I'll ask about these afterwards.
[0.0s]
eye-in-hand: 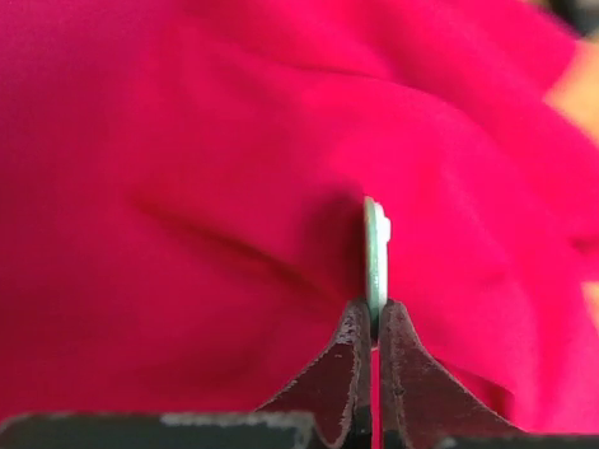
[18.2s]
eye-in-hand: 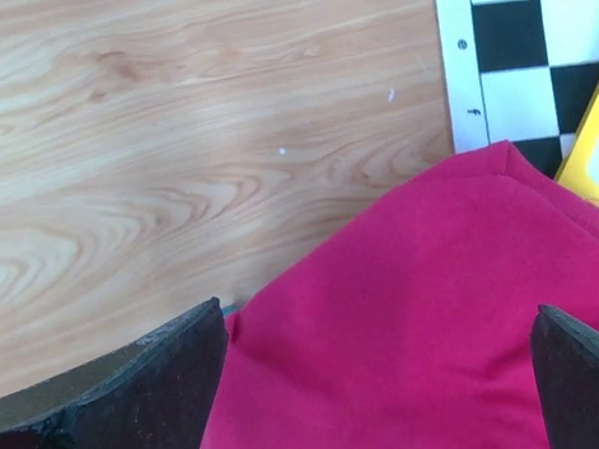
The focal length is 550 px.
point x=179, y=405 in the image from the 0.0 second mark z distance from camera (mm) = 172
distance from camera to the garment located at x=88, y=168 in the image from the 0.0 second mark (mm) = 159
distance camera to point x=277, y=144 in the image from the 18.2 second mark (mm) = 296
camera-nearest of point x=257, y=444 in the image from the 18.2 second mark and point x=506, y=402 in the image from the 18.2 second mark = point x=257, y=444 in the image from the 18.2 second mark
